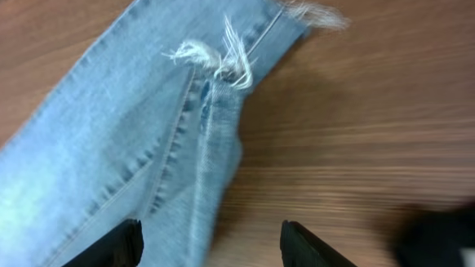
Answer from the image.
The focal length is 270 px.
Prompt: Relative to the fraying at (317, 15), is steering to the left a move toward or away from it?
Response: away from

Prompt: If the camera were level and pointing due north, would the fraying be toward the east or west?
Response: east

